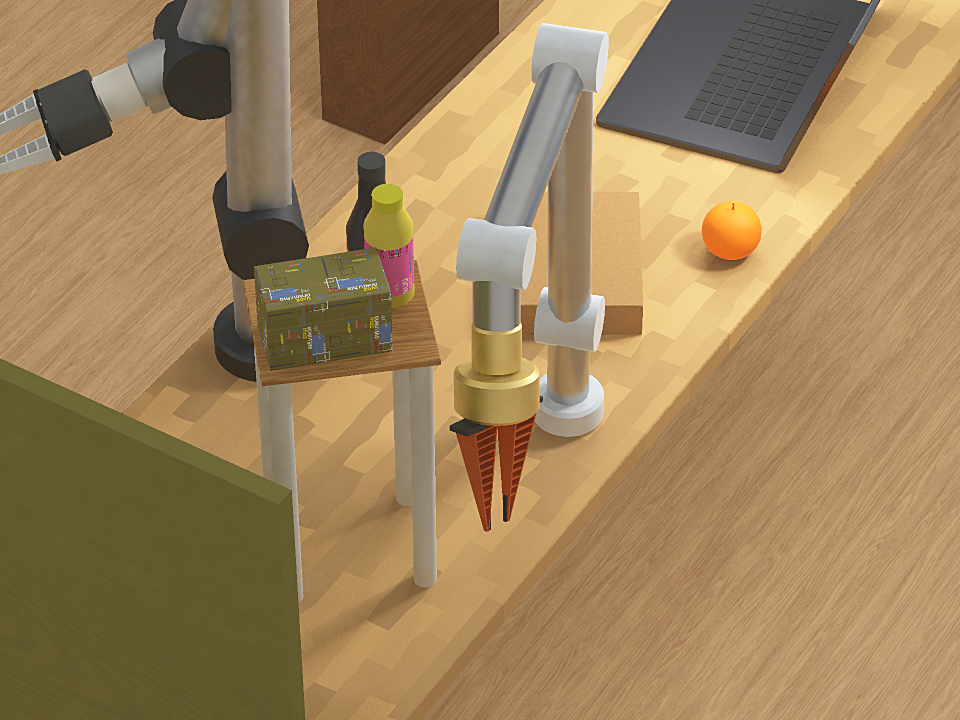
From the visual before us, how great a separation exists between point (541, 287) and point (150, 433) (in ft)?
2.884

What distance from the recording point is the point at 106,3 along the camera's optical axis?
17.776ft

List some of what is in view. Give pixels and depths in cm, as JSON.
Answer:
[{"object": "bottle", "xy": [392, 241], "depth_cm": 306.1}]

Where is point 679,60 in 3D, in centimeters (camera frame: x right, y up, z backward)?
(24.4, 36.6, -391.1)

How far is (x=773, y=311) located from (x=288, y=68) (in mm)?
1708

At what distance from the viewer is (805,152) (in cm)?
379.9

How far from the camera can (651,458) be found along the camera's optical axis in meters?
4.607

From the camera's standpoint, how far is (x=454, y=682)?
14.082 ft

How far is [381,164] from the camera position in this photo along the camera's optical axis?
3419 mm

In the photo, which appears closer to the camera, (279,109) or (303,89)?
(279,109)

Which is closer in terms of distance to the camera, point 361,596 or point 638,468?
point 361,596

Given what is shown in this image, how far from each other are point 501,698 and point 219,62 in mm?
1306

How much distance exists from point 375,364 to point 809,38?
109.3 centimetres

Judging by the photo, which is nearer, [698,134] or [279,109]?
[279,109]

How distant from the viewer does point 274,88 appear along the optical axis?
10.715ft

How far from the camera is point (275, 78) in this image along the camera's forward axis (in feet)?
10.691

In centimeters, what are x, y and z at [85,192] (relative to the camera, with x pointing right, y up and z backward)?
(-62.3, 26.5, -505.0)

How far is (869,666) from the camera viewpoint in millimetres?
4312
